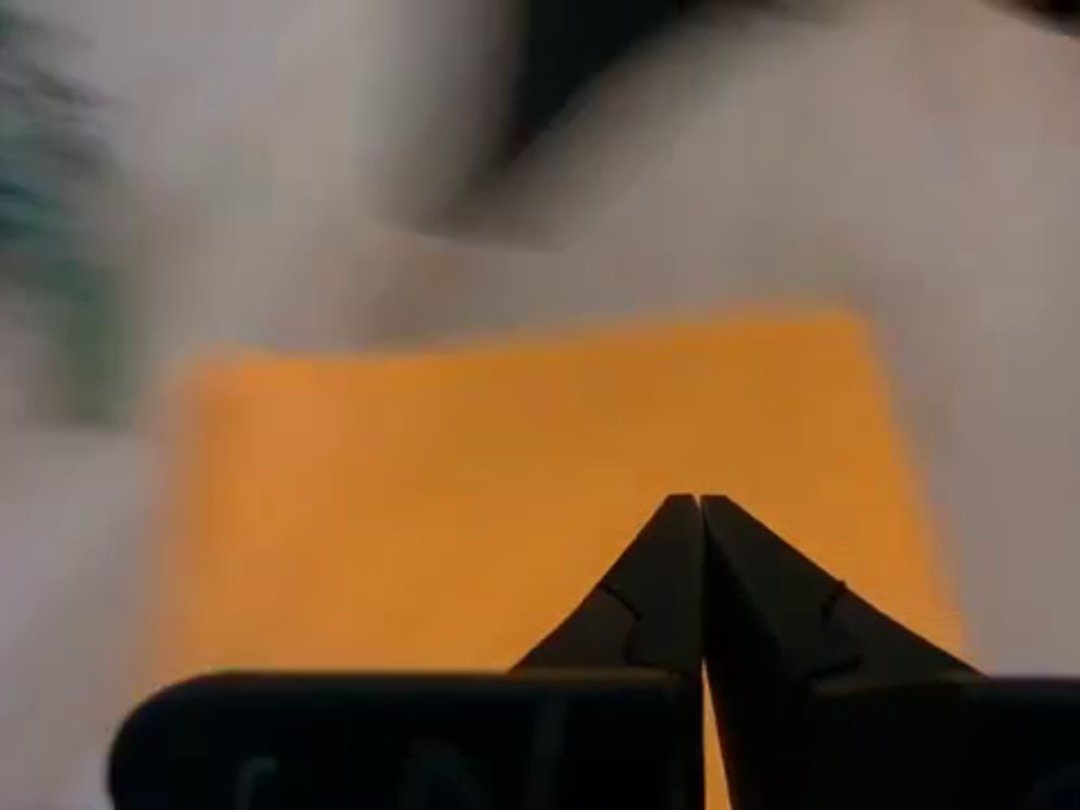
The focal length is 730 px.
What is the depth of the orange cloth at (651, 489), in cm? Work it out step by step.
Real size ≈ 20.5 cm
Edges: (173, 511), (913, 478)
Size in the image = √((913 - 173)² + (511 - 478)²) = 741 px
Depth = focal length × real size / size in the image = 730 × 20.5 / 741 = 20.2 cm
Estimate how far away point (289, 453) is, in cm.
20.6
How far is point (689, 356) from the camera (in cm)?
22.2
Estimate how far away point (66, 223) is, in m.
0.243
